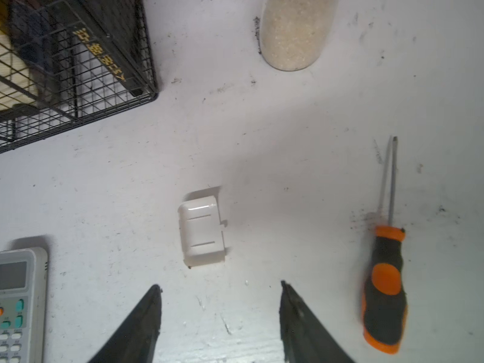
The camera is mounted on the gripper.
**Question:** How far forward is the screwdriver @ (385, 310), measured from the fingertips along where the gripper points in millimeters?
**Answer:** 23 millimetres

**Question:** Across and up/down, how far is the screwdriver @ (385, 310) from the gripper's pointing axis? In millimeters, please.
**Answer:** 113 millimetres right, 51 millimetres down

